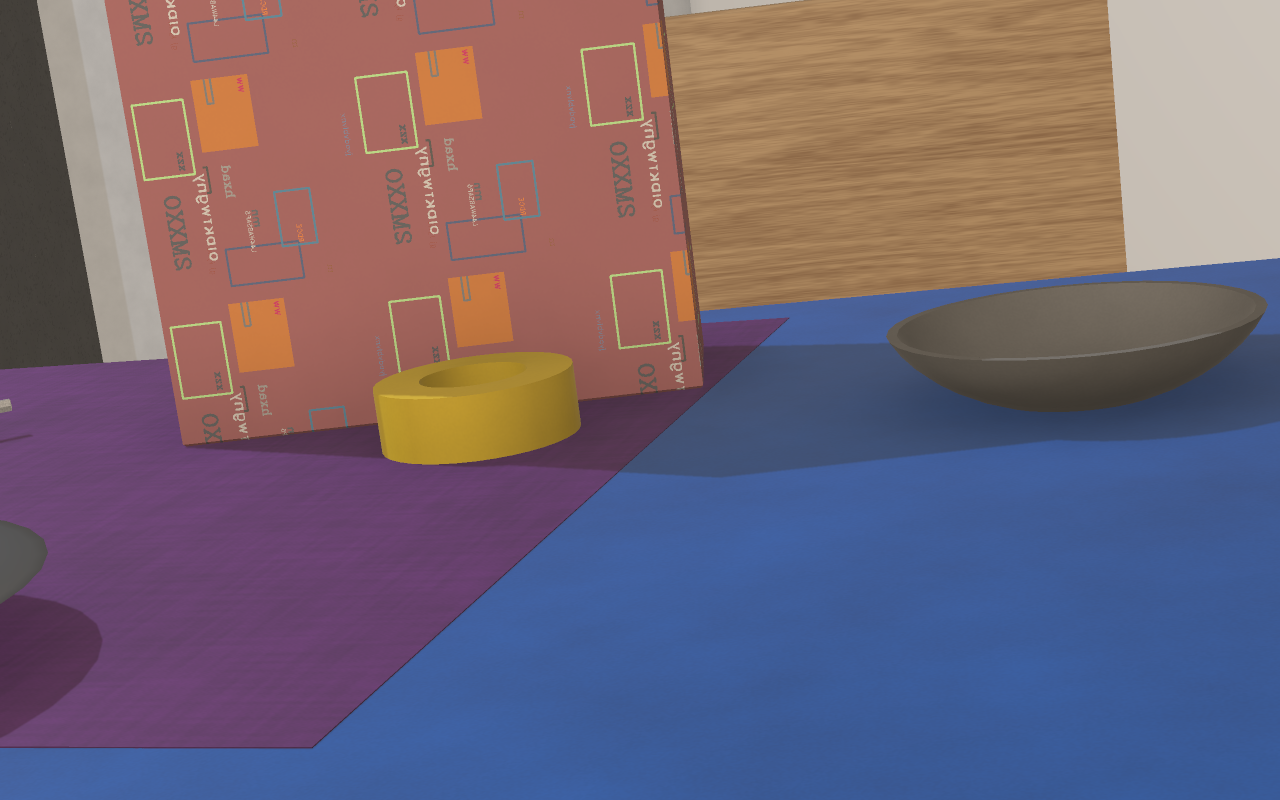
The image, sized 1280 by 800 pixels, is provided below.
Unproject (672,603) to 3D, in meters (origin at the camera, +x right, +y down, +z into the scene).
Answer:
(0.007, 0.043, 0.429)

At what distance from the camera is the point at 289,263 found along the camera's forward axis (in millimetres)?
628

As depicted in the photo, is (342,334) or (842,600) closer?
(842,600)

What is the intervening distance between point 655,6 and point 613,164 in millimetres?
49

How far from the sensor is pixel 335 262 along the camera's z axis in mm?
627

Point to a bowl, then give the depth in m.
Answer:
[1078, 332], 0.603 m

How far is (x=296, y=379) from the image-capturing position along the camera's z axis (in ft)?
2.085

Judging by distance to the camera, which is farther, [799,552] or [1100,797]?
[799,552]

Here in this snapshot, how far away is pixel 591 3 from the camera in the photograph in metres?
0.607

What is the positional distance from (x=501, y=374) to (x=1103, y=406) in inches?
7.08

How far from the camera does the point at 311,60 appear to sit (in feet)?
2.014

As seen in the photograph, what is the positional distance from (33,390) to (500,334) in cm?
23.8

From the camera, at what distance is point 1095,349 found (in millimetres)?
595

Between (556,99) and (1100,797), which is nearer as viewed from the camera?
(1100,797)

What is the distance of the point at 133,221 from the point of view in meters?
4.169

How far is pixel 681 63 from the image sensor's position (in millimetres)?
2181

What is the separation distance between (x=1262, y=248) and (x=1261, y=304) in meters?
3.769

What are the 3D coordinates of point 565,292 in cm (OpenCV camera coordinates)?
(-2.3, -3.3, 62.7)
